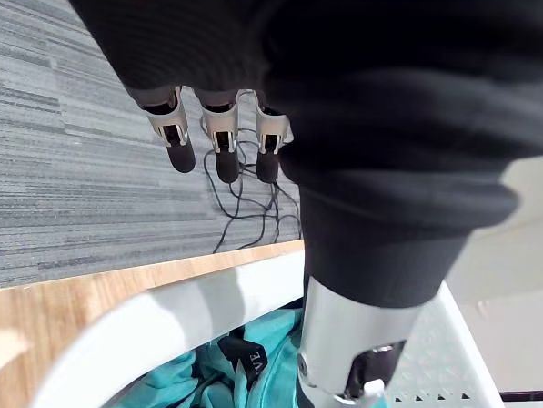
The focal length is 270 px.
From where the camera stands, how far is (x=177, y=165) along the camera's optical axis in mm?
186

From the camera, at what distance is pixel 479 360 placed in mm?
191

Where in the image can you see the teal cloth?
[208,398]

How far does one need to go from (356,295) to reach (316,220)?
0.73 inches

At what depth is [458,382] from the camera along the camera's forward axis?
0.628 feet

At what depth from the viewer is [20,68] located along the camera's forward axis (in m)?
0.74

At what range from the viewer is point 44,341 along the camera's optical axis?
0.437 ft

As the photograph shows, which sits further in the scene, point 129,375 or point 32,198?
point 32,198

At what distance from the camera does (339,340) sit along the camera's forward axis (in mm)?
65

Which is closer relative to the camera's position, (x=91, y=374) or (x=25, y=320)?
(x=91, y=374)

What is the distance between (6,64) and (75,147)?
0.875ft

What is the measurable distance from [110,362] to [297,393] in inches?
2.52

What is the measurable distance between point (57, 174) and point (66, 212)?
10.5cm

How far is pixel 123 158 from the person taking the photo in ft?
2.70

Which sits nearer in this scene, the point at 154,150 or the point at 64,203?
the point at 64,203

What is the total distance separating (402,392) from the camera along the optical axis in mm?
213

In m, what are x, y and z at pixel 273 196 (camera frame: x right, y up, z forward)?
(0.007, 0.033, 1.246)

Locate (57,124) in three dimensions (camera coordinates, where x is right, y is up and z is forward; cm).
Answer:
(-56.3, 20.9, 74.3)
